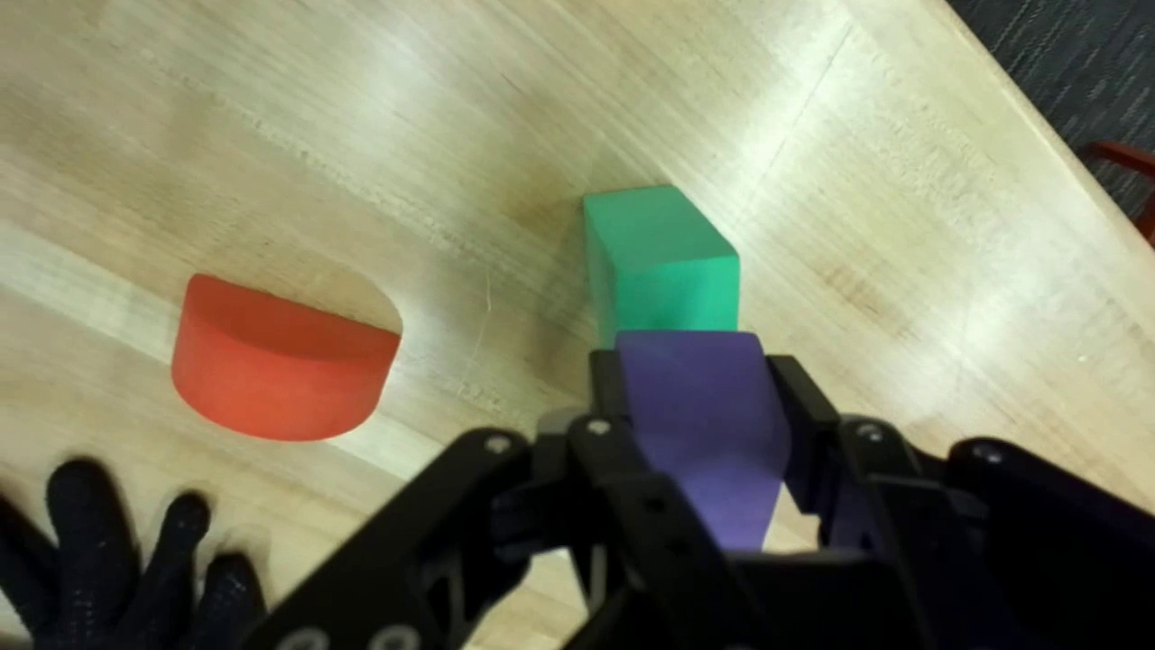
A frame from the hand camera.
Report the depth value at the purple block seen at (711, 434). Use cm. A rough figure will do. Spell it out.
fourteen centimetres
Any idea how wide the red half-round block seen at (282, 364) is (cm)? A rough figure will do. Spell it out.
five centimetres
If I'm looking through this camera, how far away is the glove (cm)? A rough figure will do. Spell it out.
twenty-nine centimetres
